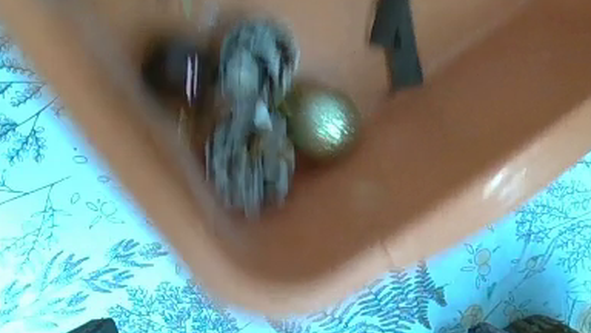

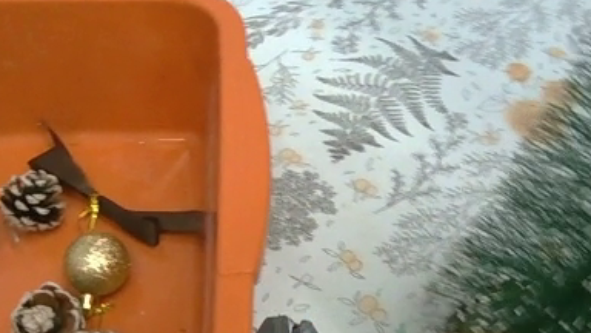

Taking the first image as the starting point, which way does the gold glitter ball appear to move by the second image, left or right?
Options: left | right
left
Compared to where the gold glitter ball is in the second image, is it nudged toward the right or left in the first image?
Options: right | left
right
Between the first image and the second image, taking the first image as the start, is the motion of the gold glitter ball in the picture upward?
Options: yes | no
no
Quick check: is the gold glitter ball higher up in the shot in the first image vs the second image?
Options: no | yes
yes
